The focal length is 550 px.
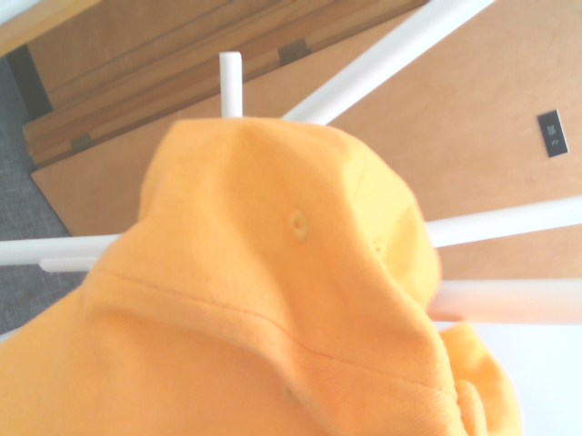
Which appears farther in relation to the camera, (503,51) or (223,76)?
(503,51)

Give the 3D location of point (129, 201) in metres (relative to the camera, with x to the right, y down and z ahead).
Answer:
(-0.573, -0.042, 1.951)

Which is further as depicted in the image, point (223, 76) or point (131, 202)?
point (131, 202)

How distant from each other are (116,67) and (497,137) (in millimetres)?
1226

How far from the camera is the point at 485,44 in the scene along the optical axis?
147.8 cm

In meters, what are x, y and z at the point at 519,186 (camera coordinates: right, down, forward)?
(0.651, -0.076, 1.592)

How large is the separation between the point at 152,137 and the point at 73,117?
32.4 centimetres

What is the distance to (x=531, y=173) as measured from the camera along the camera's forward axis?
1.57 m

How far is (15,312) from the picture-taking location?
1804 mm

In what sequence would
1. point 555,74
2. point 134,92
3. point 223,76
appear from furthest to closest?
point 134,92 > point 555,74 > point 223,76

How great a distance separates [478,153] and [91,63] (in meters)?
1.30

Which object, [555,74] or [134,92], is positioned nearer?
[555,74]

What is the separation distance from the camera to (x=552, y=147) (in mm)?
1524

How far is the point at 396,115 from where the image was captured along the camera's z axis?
1.61m

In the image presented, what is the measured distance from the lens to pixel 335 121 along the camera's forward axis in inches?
65.19

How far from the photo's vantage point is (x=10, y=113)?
77.98 inches

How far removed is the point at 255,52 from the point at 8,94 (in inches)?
38.15

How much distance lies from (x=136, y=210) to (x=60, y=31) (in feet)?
2.19

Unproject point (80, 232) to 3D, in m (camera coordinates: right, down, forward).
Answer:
(-0.785, 0.070, 2.059)

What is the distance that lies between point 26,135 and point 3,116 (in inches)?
4.11

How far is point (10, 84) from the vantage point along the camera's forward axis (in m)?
2.01

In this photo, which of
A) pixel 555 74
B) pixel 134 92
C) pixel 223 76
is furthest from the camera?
pixel 134 92

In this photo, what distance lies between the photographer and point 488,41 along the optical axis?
1473 millimetres
